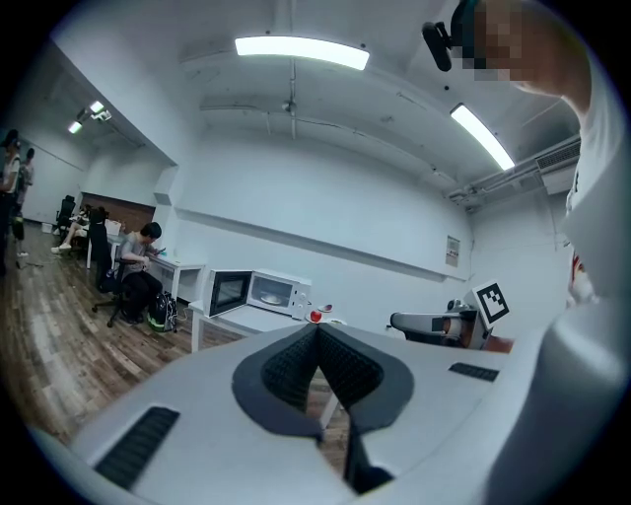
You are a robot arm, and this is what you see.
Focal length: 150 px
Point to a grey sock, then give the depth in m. Not in frame
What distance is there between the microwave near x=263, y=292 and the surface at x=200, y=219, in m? 1.86 metres
